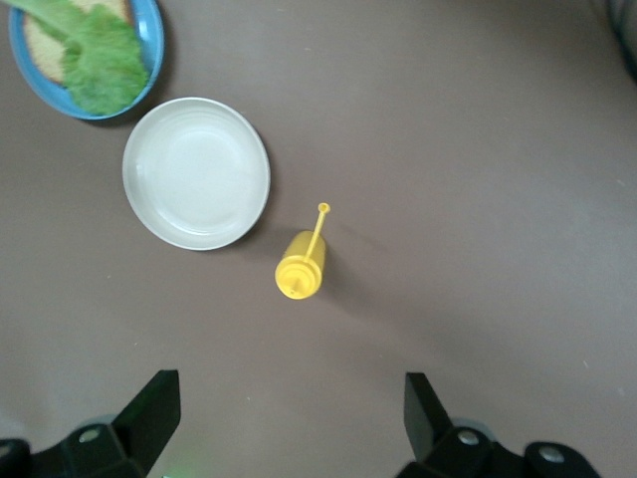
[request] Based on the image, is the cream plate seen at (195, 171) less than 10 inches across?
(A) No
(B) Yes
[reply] B
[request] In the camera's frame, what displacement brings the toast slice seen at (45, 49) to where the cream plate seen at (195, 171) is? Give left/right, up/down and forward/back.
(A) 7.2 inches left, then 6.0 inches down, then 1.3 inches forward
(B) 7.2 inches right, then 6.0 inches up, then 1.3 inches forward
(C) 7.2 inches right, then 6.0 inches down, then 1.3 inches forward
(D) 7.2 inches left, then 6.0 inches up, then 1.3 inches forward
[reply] C
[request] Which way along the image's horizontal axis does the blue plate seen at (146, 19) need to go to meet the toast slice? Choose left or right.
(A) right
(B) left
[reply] B
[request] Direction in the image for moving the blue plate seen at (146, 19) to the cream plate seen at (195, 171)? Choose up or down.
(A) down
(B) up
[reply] A
